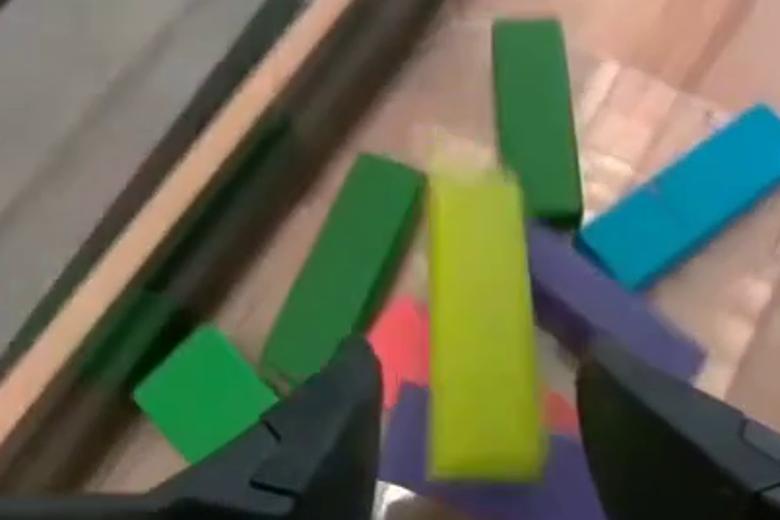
Vertical offset of the block near (687, 204) w.r.t. gripper axis, tool frame.
Up 0.7 cm
I need the approach-axis distance from the fingertips to the block near (687, 204).
8.6 cm
lateral offset of the block near (687, 204) from the gripper fingers?
Right 7.0 cm
